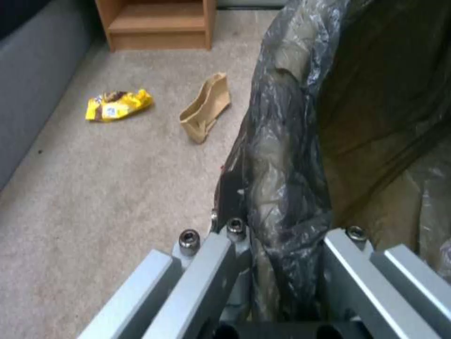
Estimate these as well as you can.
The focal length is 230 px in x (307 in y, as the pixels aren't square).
Okay, and how long is the yellow snack wrapper? Answer: 19.0 cm
